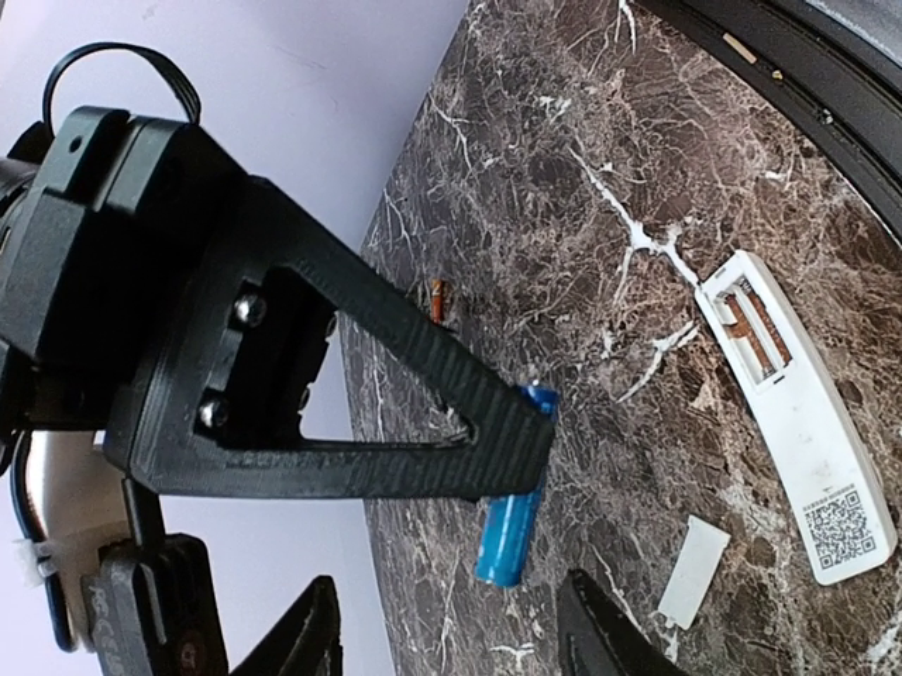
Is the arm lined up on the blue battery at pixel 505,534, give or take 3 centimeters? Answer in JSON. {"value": true}
